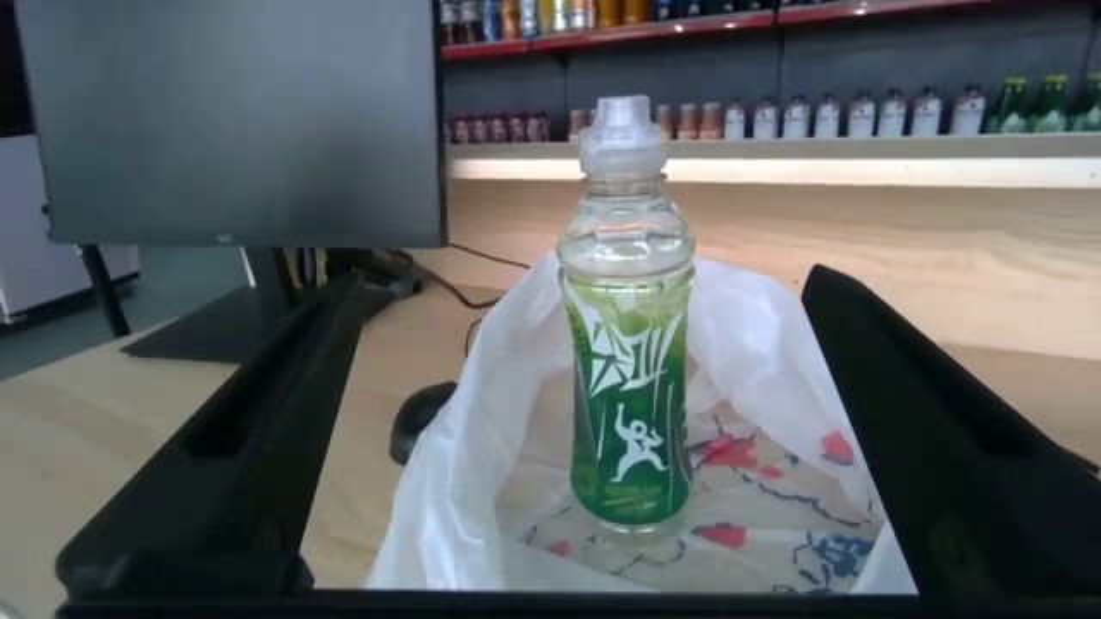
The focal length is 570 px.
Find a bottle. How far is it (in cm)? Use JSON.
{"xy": [625, 250], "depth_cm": 23.4}
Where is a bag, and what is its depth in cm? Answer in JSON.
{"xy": [785, 530], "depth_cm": 31.7}
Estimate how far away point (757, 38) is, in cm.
183.7
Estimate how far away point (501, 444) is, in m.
0.341
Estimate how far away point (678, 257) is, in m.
0.235
